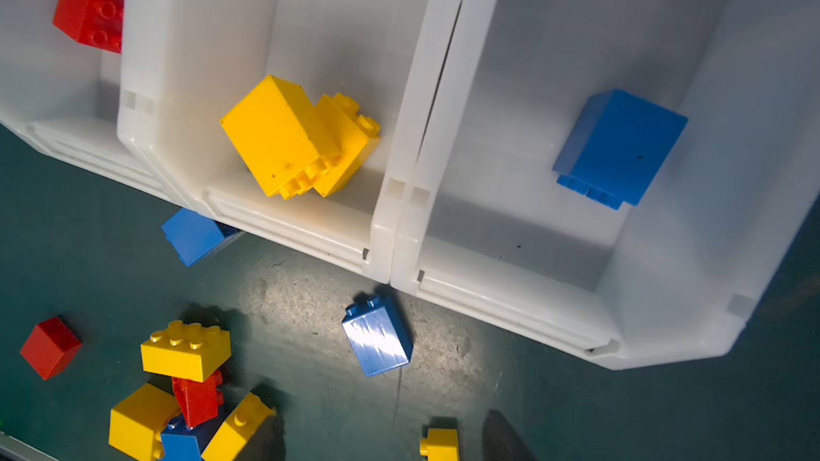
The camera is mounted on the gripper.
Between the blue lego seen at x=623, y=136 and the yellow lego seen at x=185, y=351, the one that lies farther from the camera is the yellow lego.
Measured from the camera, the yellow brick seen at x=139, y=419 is 26 centimeters away.
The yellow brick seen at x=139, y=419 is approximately 4 centimeters in width.
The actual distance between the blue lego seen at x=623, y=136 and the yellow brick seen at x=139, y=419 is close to 35 centimeters.
